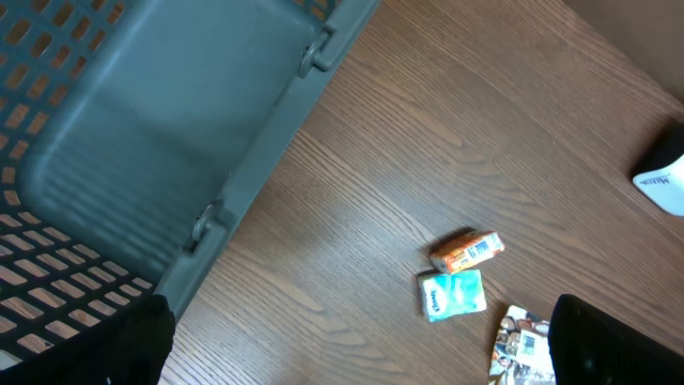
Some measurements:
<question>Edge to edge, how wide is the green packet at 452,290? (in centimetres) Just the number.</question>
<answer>4.9</answer>
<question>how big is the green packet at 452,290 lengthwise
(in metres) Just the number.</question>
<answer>0.075</answer>
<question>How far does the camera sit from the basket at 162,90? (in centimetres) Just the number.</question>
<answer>40.7</answer>
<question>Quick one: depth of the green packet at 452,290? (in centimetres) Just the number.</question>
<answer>42.5</answer>
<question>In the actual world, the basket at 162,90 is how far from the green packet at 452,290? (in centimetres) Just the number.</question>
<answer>42.3</answer>
